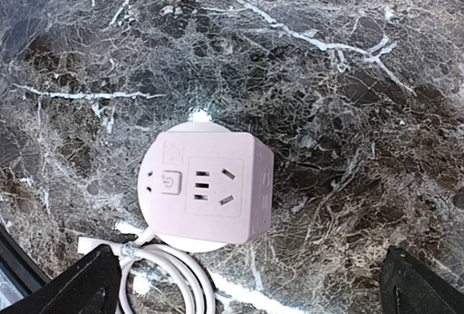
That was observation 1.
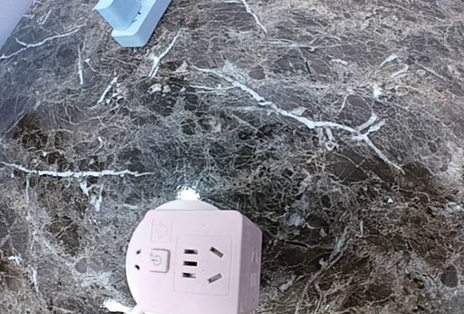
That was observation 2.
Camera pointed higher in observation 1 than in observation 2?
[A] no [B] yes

A

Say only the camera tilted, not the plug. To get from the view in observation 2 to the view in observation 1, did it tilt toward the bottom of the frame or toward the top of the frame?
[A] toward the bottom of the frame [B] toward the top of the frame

A

